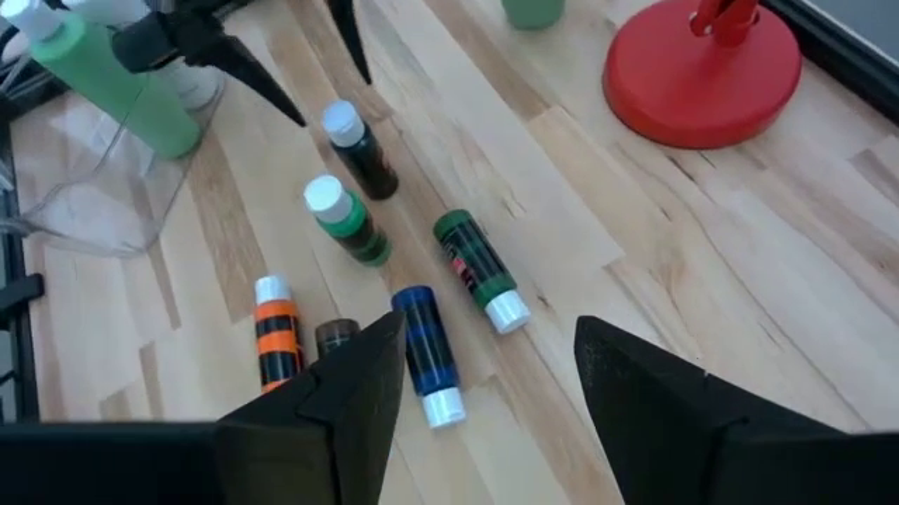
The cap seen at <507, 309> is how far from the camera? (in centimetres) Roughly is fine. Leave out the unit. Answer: 32
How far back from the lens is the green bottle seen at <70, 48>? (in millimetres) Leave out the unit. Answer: 355
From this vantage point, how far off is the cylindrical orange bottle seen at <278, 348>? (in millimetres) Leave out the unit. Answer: 341
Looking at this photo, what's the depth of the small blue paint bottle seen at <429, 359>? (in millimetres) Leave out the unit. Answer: 316
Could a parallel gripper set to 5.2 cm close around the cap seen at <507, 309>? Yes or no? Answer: yes
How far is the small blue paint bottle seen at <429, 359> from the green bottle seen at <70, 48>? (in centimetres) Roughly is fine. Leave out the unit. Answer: 37
